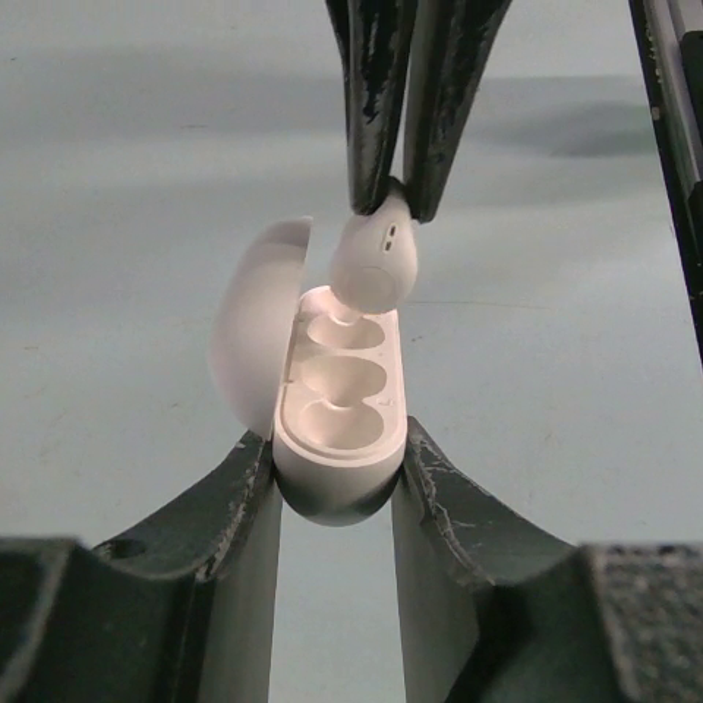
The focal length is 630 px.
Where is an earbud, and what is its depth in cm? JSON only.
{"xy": [374, 270], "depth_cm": 11.8}
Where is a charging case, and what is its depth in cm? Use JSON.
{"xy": [305, 365], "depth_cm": 12.7}
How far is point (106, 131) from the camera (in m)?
0.57
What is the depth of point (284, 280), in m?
0.12
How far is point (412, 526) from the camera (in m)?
0.10
